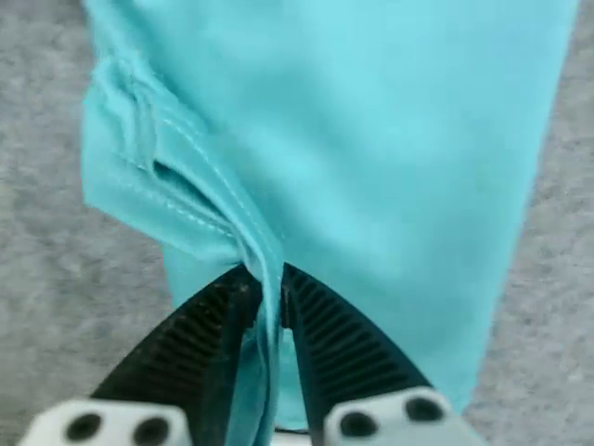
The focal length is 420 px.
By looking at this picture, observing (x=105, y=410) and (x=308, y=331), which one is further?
(x=308, y=331)

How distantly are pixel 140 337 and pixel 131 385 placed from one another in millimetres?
111

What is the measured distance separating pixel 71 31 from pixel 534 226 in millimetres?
179

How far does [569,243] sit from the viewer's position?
172 millimetres

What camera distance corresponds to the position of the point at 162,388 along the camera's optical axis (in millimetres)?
84

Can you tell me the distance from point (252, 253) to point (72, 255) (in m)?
0.09

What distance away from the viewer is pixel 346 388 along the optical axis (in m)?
0.09

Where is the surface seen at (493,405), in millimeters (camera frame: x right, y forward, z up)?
(103, 217, -96)

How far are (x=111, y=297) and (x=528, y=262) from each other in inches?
6.85

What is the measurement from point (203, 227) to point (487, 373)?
161mm

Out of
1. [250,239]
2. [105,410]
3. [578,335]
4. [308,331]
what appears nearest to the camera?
[105,410]

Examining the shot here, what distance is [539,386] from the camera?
0.693ft

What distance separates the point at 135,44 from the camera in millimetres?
124

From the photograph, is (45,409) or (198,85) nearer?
(198,85)

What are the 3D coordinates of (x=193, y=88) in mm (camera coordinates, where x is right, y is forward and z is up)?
(-30, 131, 40)

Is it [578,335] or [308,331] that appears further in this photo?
[578,335]

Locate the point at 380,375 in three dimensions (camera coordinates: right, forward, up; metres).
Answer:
(0.018, 0.087, -0.033)

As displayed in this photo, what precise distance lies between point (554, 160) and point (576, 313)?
3.13 inches

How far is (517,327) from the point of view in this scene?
7.58 inches

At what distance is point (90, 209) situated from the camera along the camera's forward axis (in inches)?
6.23

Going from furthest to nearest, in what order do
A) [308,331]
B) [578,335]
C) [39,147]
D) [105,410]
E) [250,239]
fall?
[578,335], [39,147], [250,239], [308,331], [105,410]

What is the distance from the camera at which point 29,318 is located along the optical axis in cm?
18.0

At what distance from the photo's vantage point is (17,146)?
5.78 inches
